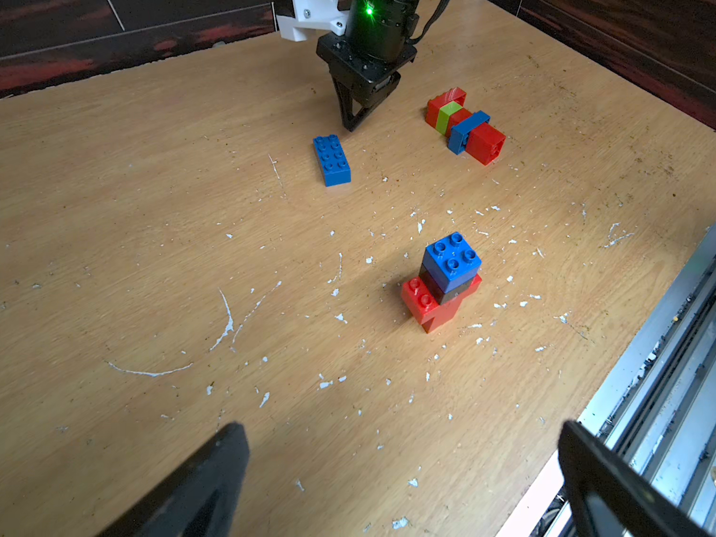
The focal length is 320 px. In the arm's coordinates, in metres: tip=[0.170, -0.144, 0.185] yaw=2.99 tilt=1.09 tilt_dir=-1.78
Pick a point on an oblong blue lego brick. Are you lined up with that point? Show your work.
Oblong blue lego brick: at (461, 130)
Going straight down, the gripper lands at: (367, 472)
Offset right in the image ≈ 0.110 m
Offset up in the image ≈ 0.360 m
Image right, in the arm's axes = (cos(yaw), sin(yaw)) = (cos(2.99), sin(2.99)) = (-0.989, 0.151)
Image up, in the arm's axes = (-sin(yaw), cos(yaw)) = (-0.151, -0.989)
Move = offset right * image right + offset up * image up = 0.110 * (-0.989, 0.151) + 0.360 * (-0.151, -0.989) = (-0.163, -0.339) m
Target = tip + move = (0.170, -0.144) + (-0.163, -0.339) = (0.007, -0.483) m
Distance to move = sqrt((-0.163)^2 + (-0.339)^2) = 0.376 m
Lined up (within 0.02 m)? 0.376 >= 0.02, so no
